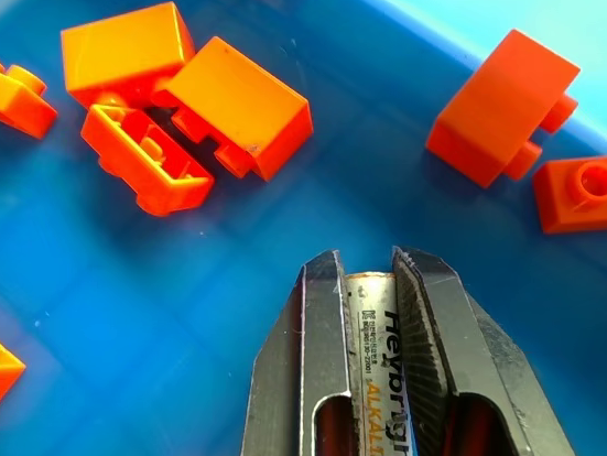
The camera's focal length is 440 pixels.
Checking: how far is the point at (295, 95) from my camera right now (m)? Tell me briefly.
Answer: Estimated at 0.107 meters.
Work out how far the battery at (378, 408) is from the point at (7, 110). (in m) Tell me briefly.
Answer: Straight line: 0.115 meters.
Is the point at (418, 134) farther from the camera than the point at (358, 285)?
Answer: Yes
